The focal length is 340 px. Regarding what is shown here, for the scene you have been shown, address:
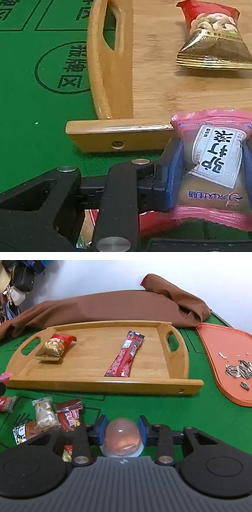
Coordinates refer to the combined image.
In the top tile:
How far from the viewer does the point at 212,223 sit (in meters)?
0.19

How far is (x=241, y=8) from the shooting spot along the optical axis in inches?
13.66

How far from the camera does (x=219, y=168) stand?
13.6 centimetres

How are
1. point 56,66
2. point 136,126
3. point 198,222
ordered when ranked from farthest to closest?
point 56,66 → point 136,126 → point 198,222

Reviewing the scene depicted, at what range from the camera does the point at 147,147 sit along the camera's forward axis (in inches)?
8.88

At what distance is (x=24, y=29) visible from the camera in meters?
0.36

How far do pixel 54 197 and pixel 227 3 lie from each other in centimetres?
33.7

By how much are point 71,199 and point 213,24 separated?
211 millimetres

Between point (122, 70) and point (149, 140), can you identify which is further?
point (122, 70)

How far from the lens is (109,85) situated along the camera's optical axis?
0.789ft

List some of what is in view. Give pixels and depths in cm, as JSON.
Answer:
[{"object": "pink-edged snack packet", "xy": [215, 155], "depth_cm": 13.9}, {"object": "peanut packet", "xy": [213, 41], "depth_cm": 25.5}]

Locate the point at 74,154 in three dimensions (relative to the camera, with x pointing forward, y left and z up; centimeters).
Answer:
(23.7, 3.6, -2.0)

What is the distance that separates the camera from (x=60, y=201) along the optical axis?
87mm

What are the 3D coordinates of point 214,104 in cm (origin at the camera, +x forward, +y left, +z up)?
(24.7, -6.5, 1.5)

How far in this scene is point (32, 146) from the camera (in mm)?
243

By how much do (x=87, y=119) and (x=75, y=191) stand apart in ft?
0.53

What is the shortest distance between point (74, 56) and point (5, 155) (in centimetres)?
12.2
